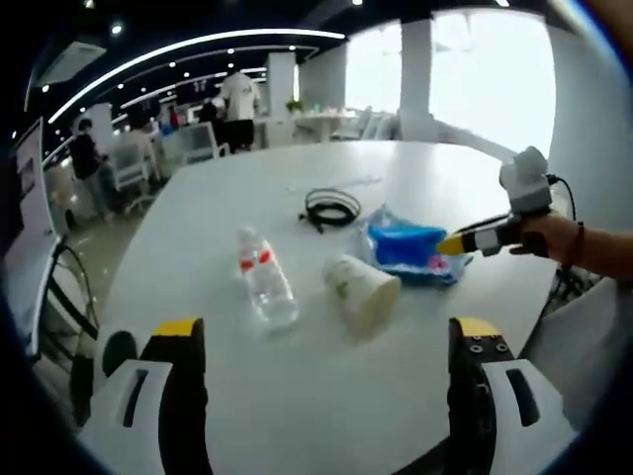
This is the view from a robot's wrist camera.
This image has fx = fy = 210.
what is distance of the point at x=244, y=149 to the camera
[centimeters] -> 239.2
What depth does the camera see the point at x=275, y=274 at? [centimeters] -> 23.5
What is the depth value of the point at x=476, y=160? [centimeters] -> 110.0
More than 60 centimeters between the camera and the point at x=384, y=208? -> No.
Between the point at x=377, y=218 and the point at x=428, y=134, which is at greater depth? -> point at x=428, y=134
